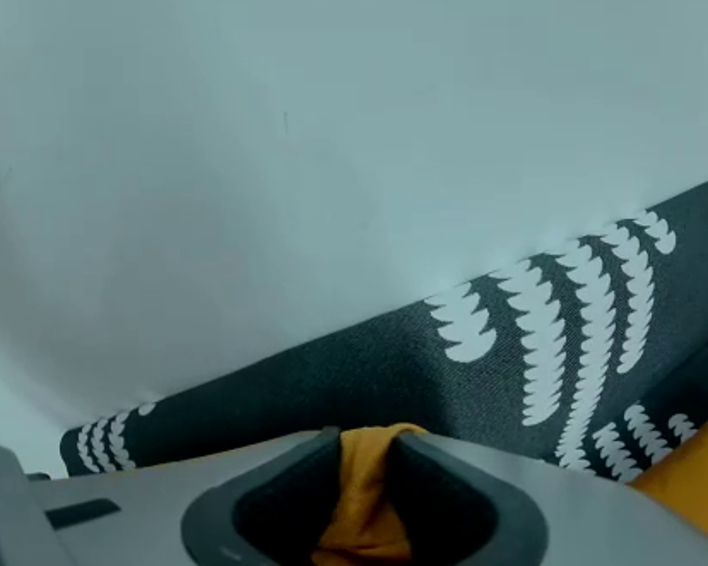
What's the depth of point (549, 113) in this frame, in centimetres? 15.4cm from the camera.
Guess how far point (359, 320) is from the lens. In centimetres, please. 23.4cm, roughly.
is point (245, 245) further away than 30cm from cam nope
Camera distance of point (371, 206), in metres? Its depth is about 0.183m.
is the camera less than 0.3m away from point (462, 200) yep
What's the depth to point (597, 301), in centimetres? Its depth is about 18.6cm.
